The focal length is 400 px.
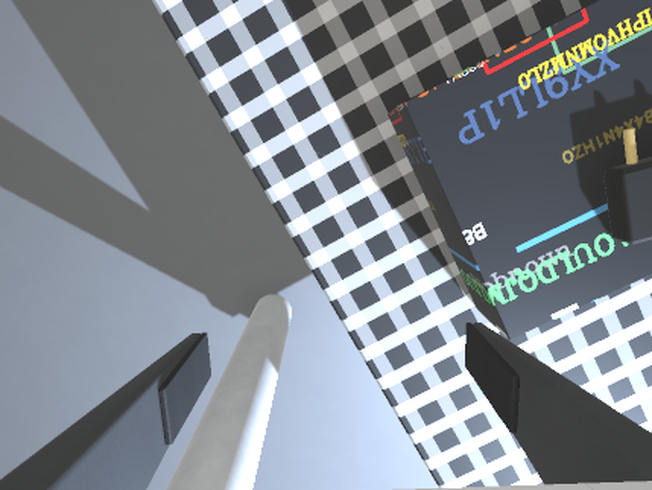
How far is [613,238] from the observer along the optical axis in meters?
0.204

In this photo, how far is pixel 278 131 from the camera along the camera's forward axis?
0.241 meters

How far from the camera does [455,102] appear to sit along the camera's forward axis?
0.626 ft

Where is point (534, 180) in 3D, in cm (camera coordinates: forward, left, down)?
(19.8, -10.4, -3.2)

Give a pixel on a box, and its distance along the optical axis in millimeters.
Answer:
[557, 143], 195 millimeters

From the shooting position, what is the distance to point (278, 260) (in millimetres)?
947

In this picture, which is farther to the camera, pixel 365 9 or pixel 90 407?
pixel 90 407

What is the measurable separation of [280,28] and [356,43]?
45mm

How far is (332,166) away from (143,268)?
836mm

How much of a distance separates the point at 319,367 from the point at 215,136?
1.996 feet

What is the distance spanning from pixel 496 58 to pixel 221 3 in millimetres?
154

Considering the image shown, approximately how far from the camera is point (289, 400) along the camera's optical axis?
1021mm

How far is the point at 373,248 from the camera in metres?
0.256

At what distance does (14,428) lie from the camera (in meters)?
1.036

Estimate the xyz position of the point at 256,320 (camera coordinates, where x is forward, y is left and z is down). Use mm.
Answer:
(810, 142, 153)

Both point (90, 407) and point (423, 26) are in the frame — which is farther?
point (90, 407)

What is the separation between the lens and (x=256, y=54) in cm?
23.2
